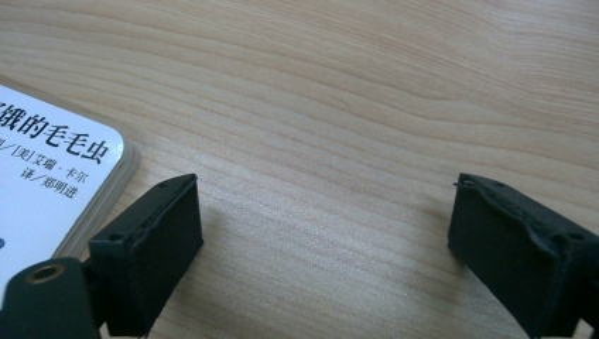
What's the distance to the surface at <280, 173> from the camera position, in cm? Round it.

Depth: 11 centimetres.

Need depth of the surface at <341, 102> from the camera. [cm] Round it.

The surface at <341, 102> sits about 12 centimetres away.

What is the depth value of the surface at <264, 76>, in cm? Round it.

About 13 centimetres.

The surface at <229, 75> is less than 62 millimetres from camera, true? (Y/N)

N.

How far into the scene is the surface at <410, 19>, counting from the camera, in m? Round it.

The surface at <410, 19> sits about 0.14 metres away.

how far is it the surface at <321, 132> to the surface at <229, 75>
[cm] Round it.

That's roughly 5 centimetres.

